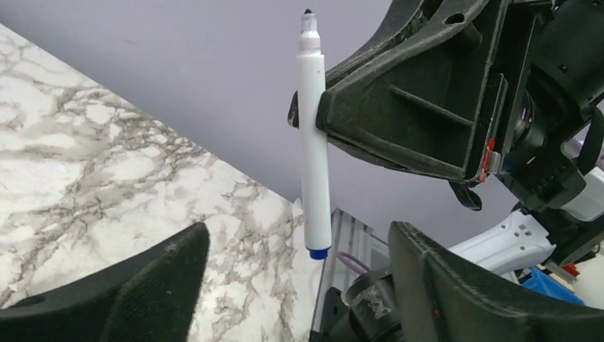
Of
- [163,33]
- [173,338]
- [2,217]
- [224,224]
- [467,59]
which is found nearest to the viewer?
[173,338]

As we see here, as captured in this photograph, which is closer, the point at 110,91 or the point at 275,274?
the point at 275,274

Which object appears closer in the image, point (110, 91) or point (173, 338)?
point (173, 338)

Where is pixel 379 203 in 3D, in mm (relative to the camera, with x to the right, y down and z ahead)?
(151, 63, 742)

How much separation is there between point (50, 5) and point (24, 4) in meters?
0.05

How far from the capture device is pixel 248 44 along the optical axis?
0.65 m

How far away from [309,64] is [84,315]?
86 mm

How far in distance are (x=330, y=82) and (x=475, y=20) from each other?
0.08 metres

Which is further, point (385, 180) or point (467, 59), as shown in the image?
point (385, 180)

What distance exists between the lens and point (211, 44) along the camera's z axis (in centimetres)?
65.9

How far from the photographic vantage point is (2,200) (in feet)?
1.39

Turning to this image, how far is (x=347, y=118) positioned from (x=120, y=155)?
526 mm

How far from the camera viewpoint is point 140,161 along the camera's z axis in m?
0.58

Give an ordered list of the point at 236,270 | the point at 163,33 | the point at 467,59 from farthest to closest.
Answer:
the point at 163,33 > the point at 236,270 > the point at 467,59

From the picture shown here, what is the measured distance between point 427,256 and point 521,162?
0.20 m

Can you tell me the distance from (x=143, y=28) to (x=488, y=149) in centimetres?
65.8

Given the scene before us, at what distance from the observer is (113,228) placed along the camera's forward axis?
470 millimetres

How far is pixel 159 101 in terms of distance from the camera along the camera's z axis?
70.8cm

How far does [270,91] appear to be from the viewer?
26.63 inches

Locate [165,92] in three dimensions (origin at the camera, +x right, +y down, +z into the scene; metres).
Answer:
(-0.247, -0.142, 0.709)

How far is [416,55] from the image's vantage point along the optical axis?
14.3 centimetres

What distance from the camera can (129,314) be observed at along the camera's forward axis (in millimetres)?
85

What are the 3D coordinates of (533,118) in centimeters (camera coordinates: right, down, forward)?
(14.1, -3.2, 22.6)
